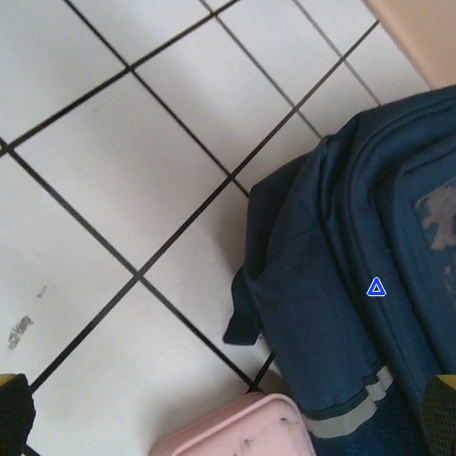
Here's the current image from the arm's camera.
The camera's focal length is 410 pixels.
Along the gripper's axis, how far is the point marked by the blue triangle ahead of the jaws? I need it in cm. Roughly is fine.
10 centimetres.
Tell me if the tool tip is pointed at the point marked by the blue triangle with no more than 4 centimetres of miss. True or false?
False.
